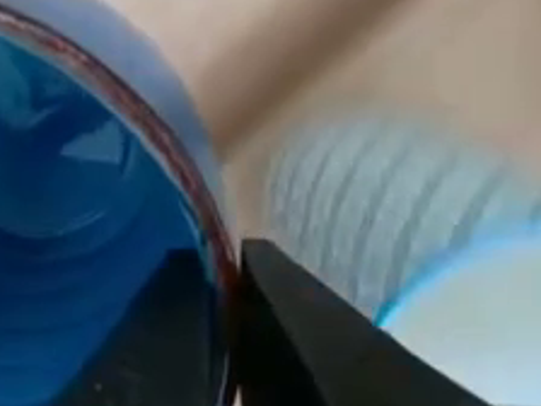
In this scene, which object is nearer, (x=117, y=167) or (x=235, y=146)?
(x=117, y=167)

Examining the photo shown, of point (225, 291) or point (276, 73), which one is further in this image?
point (276, 73)

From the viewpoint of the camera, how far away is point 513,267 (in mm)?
199

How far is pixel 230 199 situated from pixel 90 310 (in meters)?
0.15

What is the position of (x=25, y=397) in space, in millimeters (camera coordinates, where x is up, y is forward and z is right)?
(-34, 135, -43)

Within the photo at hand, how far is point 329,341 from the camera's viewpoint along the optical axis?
78mm

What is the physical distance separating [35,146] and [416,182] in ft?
0.36

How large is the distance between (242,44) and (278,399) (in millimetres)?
247

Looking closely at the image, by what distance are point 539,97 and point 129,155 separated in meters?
0.20

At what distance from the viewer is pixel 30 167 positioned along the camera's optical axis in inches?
6.92

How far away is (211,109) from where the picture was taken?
1.030 feet

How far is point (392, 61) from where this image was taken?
0.966ft

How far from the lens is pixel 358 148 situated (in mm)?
267

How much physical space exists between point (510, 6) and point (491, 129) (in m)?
0.05

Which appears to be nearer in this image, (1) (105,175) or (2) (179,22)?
(1) (105,175)

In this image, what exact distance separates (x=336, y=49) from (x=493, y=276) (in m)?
0.14

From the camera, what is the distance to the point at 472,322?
0.679 feet

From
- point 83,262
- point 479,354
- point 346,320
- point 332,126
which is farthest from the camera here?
point 332,126

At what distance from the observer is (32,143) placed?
17.6 cm

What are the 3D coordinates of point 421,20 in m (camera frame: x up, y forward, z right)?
(0.065, 0.292, 0.052)

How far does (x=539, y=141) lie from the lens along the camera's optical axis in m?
0.33

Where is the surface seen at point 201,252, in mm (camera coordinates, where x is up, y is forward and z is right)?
(-6, 98, -9)

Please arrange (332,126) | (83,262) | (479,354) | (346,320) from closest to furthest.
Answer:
(346,320) < (83,262) < (479,354) < (332,126)
